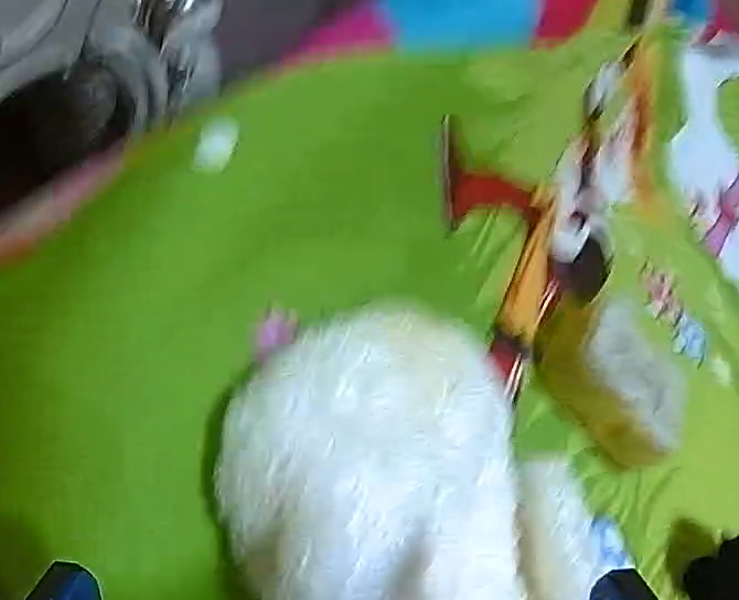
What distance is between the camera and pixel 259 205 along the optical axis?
157mm

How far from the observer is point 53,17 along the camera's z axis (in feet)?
1.108

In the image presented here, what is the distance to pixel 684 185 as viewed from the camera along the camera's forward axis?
17.63 inches

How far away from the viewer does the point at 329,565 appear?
12.2 cm

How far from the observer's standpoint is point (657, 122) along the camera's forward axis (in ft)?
1.360

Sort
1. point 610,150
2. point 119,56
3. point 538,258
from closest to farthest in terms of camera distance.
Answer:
point 538,258
point 610,150
point 119,56

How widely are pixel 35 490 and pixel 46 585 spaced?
0.045 meters

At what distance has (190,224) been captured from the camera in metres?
0.149

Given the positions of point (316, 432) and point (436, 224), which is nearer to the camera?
point (316, 432)

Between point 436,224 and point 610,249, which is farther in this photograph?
point 610,249

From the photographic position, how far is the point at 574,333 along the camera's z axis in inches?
10.02

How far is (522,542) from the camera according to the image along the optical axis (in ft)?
0.594

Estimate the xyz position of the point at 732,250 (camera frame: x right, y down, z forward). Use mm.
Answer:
(275, -44, 465)

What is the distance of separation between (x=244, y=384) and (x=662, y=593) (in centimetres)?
21.2

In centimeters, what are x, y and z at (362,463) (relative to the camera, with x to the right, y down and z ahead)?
(-0.1, 3.3, 13.4)

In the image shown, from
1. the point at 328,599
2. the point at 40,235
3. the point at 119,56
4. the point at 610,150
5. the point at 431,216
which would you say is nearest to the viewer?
the point at 328,599

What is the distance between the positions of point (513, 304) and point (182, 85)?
29.4 centimetres

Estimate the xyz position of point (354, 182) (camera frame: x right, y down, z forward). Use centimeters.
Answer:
(-0.4, -3.1, 17.6)

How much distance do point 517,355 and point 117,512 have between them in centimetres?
16.9

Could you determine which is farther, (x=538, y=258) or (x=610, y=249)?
(x=610, y=249)

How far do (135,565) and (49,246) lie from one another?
0.247 ft

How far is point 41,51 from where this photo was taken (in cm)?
34.7

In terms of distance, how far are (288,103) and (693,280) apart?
0.322m
